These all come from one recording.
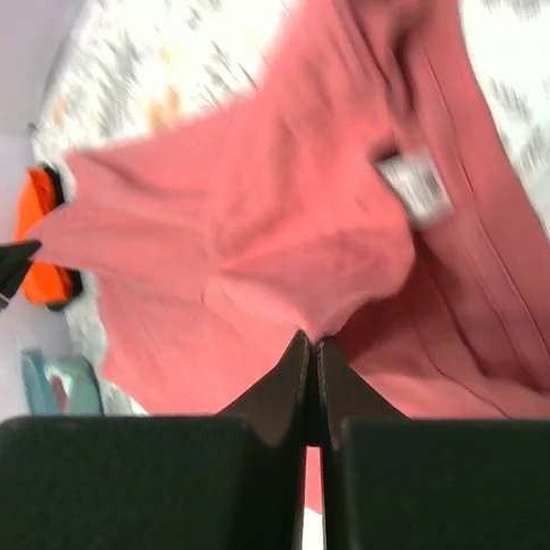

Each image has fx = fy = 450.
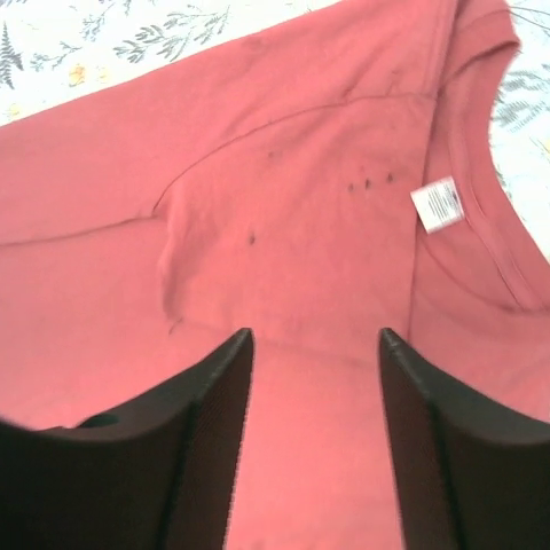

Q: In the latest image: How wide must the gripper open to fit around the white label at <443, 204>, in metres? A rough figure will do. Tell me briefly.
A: 0.03 m or so.
